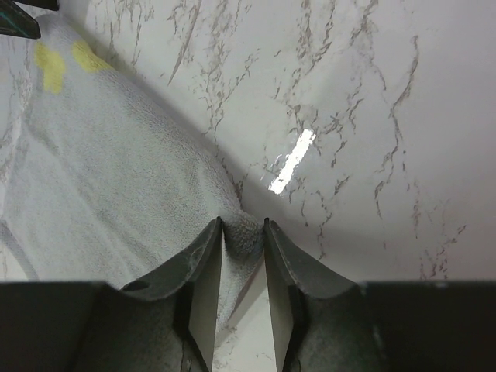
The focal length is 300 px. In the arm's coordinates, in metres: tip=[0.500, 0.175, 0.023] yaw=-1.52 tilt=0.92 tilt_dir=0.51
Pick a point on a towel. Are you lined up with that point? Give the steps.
Towel: at (112, 189)
Going straight down, the gripper lands at: (242, 229)
Offset right in the image ~ -0.107 m
Offset up in the image ~ 0.015 m
Image right, in the arm's axes = (cos(yaw), sin(yaw)) = (cos(-1.52), sin(-1.52)) = (0.051, -0.999)
Image up, in the arm's axes = (-sin(yaw), cos(yaw)) = (0.999, 0.051)
Move = offset right * image right + offset up * image up = -0.107 * (0.051, -0.999) + 0.015 * (0.999, 0.051) = (0.010, 0.108) m
Target = tip + move = (0.500, 0.175) + (0.010, 0.108) = (0.510, 0.283) m
Distance to move = sqrt(0.010**2 + 0.108**2) = 0.108 m
Lined up (within 0.02 m)? 0.108 >= 0.02, so no
